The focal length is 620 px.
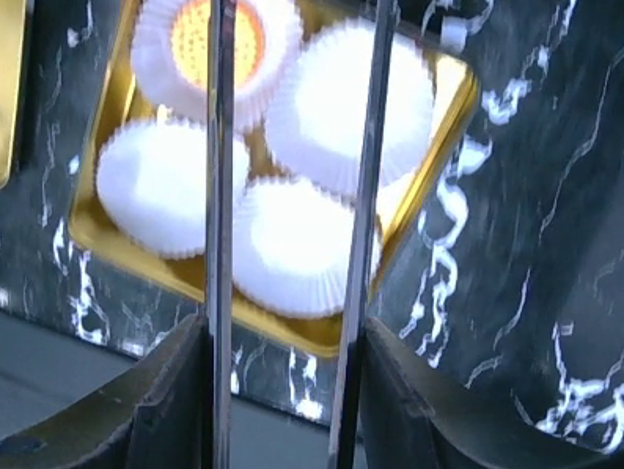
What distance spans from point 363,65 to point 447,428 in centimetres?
24.9

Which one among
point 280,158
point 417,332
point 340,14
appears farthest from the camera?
point 417,332

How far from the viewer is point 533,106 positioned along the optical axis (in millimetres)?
322

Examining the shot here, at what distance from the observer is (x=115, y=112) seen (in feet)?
1.069

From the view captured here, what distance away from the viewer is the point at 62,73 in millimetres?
357

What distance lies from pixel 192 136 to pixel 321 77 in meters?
0.074

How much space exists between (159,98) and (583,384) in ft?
0.982

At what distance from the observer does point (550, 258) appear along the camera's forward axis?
35.0 cm

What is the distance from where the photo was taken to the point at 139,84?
326 mm

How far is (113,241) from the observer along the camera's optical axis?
355mm

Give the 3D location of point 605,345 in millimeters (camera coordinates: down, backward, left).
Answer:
(65, -363, -172)

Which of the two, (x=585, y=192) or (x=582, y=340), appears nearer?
(x=585, y=192)

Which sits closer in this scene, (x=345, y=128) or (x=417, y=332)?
(x=345, y=128)

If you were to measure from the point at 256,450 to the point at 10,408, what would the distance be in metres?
0.194

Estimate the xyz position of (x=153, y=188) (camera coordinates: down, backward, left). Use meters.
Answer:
(-0.027, -0.353, 0.092)

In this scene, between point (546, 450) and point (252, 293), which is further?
point (252, 293)

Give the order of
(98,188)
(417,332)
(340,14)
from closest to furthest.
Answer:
(340,14) < (98,188) < (417,332)

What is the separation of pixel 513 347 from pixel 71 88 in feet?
1.000

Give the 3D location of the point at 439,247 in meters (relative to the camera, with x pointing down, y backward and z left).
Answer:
(0.008, -0.358, -0.073)

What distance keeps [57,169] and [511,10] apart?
27.6 cm

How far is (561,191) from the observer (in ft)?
1.101

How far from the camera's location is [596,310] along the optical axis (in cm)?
35.6

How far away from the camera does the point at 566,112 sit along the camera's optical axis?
1.053 ft
